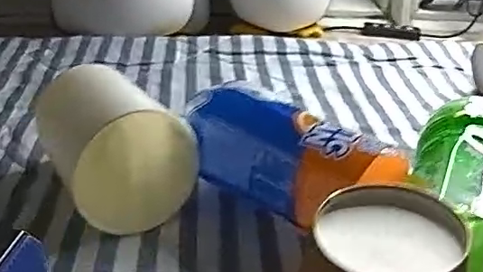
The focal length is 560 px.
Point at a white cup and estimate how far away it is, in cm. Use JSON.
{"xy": [127, 156], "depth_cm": 27.2}
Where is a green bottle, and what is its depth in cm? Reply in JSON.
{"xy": [469, 148], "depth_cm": 27.1}
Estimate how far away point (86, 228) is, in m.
0.29
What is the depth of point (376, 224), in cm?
17.6
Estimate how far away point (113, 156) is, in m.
0.27
